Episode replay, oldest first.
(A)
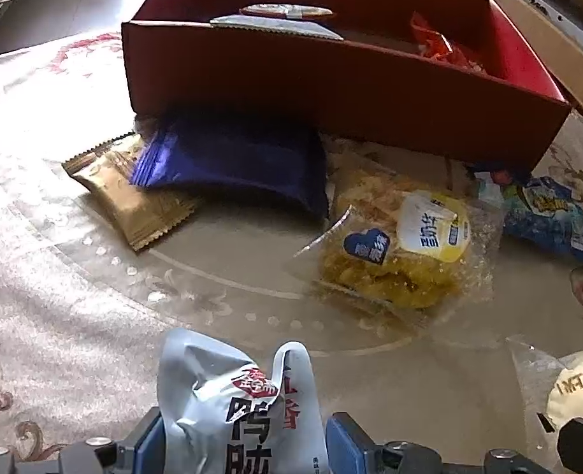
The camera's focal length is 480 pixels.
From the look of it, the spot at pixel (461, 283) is 217 millimeters from the camera.
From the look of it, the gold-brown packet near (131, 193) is 230 millimeters from the camera.
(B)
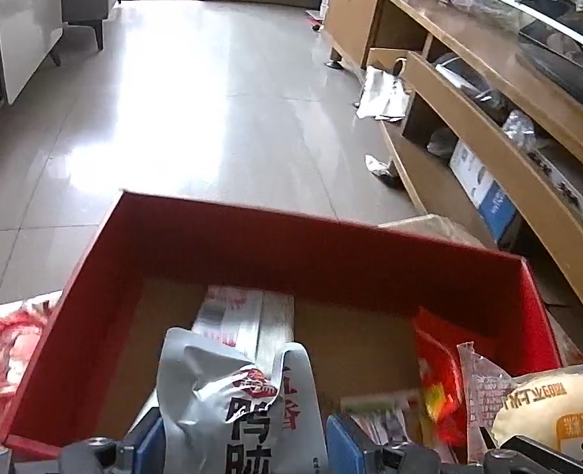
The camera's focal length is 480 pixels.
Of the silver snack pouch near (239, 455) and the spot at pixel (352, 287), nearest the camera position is the silver snack pouch near (239, 455).
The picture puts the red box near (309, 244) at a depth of 298 millimeters.
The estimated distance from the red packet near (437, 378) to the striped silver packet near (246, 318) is 115 millimeters.
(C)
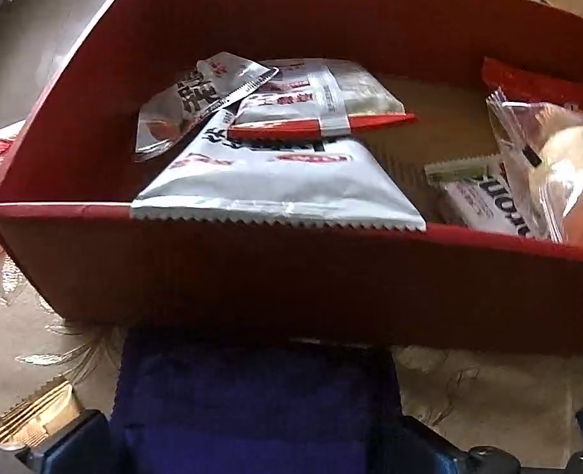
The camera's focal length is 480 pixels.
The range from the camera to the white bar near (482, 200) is 188 millimeters.
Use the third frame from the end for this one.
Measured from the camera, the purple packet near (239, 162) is 250 millimeters away.
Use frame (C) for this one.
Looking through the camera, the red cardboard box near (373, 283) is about 131 millimeters away.
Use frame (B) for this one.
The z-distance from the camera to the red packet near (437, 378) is 254 millimeters.
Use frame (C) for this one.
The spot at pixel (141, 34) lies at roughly 218 millimeters from the camera.
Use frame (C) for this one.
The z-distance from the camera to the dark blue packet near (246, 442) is 135 millimeters.
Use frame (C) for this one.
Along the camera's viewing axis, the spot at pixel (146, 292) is 143 millimeters out.
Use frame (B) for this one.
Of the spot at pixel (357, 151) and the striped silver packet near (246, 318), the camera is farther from the spot at pixel (357, 151).
